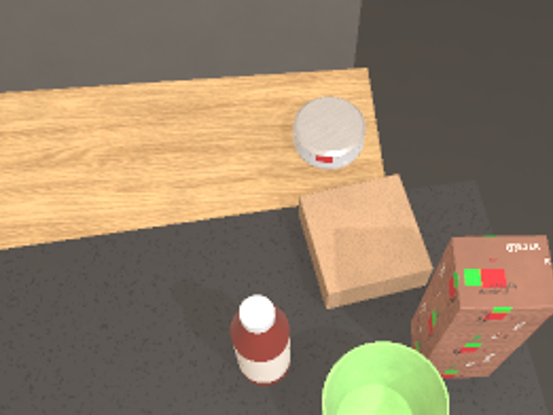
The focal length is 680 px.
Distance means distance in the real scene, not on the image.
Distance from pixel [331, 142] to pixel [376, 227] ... 5 in
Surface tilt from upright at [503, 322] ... 0 deg
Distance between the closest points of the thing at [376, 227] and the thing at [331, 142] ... 2 in
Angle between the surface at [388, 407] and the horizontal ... 0 deg
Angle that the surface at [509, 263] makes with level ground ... 0 deg
